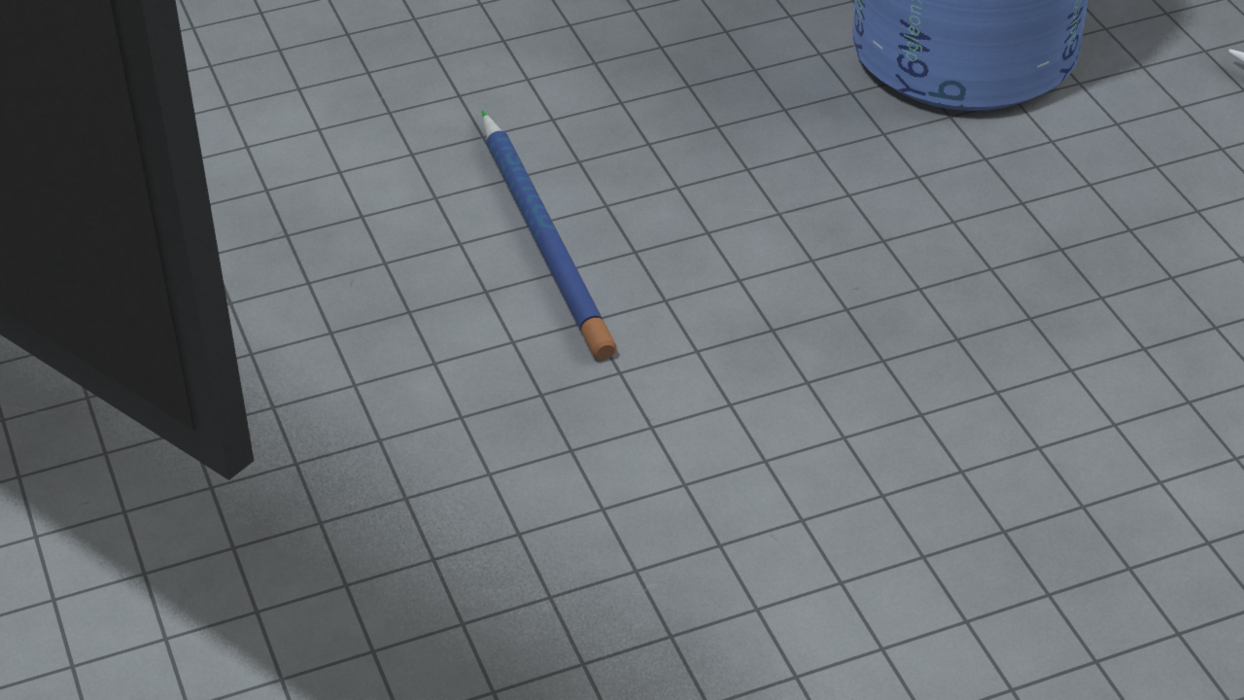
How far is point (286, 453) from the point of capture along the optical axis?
64.0cm

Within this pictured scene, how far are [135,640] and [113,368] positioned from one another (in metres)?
0.095

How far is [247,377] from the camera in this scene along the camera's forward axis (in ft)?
2.174

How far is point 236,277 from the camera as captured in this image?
0.695 meters

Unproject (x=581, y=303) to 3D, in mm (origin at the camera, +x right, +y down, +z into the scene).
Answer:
(-12, -14, 674)

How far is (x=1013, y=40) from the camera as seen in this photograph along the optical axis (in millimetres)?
728

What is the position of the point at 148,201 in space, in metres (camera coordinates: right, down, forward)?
(-0.098, -0.031, 0.473)

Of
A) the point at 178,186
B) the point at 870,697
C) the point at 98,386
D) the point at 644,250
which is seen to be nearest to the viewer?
the point at 178,186

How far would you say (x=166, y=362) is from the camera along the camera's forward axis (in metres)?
0.508

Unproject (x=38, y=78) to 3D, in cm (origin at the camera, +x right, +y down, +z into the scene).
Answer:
(-12.1, -5.6, 47.5)

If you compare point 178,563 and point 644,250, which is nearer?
point 178,563

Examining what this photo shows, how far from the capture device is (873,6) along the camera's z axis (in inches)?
29.25

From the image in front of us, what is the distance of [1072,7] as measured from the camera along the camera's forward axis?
2.407 ft

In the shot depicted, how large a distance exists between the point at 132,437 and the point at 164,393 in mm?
133

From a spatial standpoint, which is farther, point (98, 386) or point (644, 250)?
point (644, 250)

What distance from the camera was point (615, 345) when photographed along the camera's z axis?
0.664 m

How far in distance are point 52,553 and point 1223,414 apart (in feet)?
1.072

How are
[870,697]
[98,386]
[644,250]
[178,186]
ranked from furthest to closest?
[644,250] → [870,697] → [98,386] → [178,186]

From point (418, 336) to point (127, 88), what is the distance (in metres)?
0.229

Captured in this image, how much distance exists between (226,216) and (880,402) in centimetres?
21.5

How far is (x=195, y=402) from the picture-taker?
51.1 cm

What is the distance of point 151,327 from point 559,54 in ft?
0.992

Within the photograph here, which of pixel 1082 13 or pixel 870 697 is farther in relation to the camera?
pixel 1082 13
